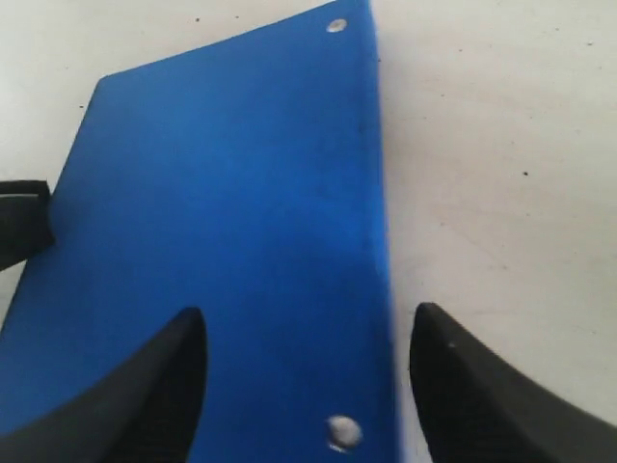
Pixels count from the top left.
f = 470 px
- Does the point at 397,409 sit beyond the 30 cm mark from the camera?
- No
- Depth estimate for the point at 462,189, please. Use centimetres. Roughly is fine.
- About 17 cm.
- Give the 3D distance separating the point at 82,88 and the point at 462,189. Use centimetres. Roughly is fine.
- It comes to 28 cm.
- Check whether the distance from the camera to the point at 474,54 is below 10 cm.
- No
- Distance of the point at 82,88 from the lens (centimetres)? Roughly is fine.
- Estimated at 34 cm.
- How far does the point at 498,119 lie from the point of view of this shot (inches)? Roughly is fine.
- Approximately 7 in.
